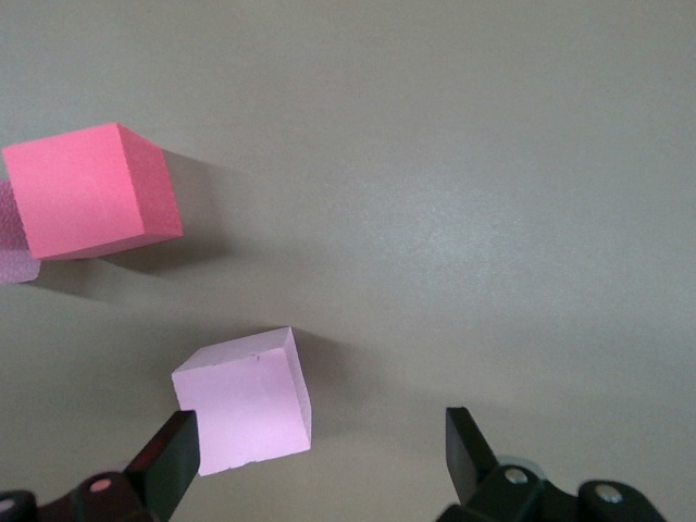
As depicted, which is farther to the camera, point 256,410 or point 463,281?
point 463,281

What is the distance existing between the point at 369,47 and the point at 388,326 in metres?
0.189

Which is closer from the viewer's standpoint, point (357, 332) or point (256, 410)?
point (256, 410)

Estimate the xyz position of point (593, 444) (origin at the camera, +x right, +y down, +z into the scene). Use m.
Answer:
(0.177, 0.133, 0.304)

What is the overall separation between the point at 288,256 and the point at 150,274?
3.61 inches

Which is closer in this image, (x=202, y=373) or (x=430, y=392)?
(x=202, y=373)

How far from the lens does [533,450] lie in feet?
0.988

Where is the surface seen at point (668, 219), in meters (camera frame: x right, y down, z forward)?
(0.230, -0.032, 0.301)

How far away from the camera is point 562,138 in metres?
0.293

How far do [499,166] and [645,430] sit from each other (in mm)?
222

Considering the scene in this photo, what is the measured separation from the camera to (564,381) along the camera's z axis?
11.84 inches

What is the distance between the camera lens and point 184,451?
0.448 ft

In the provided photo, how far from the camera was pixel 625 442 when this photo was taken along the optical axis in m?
0.306

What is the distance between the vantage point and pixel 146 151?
24.7cm

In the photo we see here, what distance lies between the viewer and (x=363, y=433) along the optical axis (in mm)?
292

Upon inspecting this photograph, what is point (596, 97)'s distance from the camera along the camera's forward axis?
0.963ft

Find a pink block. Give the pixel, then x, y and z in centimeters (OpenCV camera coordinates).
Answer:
[245,401], at (-5.7, 7.5, 22.5)

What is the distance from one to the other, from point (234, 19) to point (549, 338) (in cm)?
30.7
